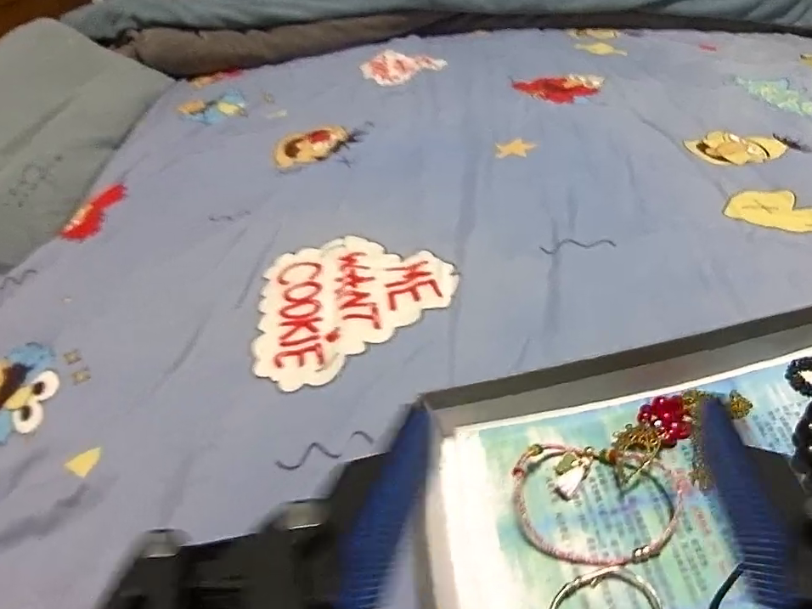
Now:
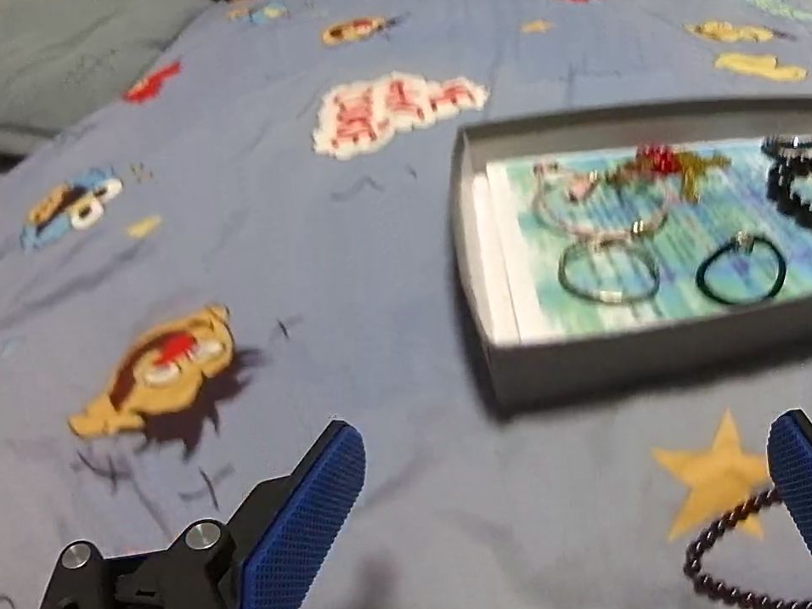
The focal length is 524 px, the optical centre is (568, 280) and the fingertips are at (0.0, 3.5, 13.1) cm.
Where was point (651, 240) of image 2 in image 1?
[656, 562]
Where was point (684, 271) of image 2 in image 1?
out of view
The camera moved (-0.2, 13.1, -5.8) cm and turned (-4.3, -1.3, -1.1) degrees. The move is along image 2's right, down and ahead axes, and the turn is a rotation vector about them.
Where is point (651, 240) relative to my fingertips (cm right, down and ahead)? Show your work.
Match in image 1: (656, 562)
Lens distortion: too large to triangulate
Depth by eye ≈ 27.1 cm
Right of the camera = (x - centre x) × depth / focal length = (651 - 568) × 27.1 / 524 = 4.3 cm
Down from the camera = (y - centre y) × depth / focal length = (240 - 280) × 27.1 / 524 = -2.1 cm
Offset = (right, down, depth) - fingertips = (4.3, -2.1, 27.1) - (0.0, 3.5, 13.1) = (4.3, -5.6, 14.0) cm
Between the fingers? no
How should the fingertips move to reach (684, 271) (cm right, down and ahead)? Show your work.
Match in image 1: out of view, so can't triangulate
Depth by eye ≈ 25.2 cm
Right of the camera = (x - centre x) × depth / focal length = (684 - 568) × 25.2 / 524 = 5.6 cm
Down from the camera = (y - centre y) × depth / focal length = (271 - 280) × 25.2 / 524 = -0.4 cm
Offset = (right, down, depth) - fingertips = (5.6, -0.4, 25.2) - (0.0, 3.5, 13.1) = (5.6, -3.9, 12.1) cm
Between the fingers? no
